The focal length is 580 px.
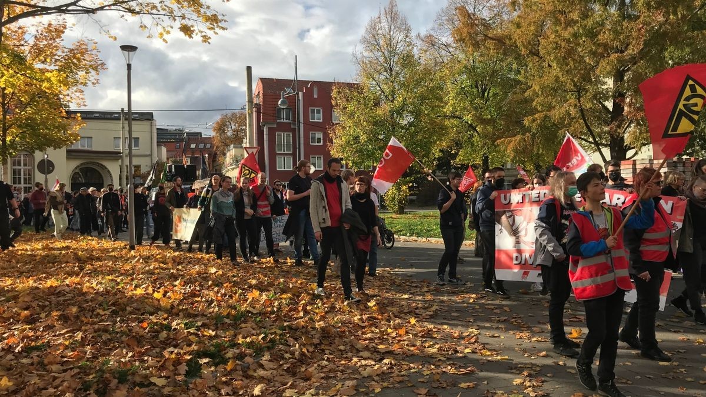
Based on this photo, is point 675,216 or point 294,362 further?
point 675,216

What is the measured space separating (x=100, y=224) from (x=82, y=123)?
5702 millimetres

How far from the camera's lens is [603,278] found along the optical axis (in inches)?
173

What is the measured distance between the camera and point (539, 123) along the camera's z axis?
22547mm

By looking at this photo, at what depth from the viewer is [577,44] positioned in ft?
66.6

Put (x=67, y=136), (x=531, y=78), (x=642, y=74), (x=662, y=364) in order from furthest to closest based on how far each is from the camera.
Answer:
(x=67, y=136), (x=531, y=78), (x=642, y=74), (x=662, y=364)

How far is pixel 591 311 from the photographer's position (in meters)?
4.47

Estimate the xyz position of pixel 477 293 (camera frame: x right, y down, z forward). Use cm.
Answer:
(191, 147, 891)

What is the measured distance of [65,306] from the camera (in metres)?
6.96

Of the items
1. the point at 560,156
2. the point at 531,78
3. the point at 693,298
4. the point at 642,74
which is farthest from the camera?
the point at 531,78

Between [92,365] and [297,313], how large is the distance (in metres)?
2.60

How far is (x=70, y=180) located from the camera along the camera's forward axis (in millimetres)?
61594

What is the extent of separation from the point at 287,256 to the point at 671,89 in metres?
10.3

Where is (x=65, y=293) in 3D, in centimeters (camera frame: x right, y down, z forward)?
(-386, 128, 778)

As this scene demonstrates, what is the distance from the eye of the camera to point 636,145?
819 inches

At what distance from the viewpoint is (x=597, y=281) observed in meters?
4.41

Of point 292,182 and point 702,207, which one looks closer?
point 702,207

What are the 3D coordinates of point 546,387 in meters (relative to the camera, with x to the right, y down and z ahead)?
(1.56, 1.53, 4.68)

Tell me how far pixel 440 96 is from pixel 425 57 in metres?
3.23

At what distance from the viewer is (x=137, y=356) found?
17.2 ft

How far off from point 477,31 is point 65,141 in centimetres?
2040

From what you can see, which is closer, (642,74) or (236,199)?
(236,199)

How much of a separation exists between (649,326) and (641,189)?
130 centimetres
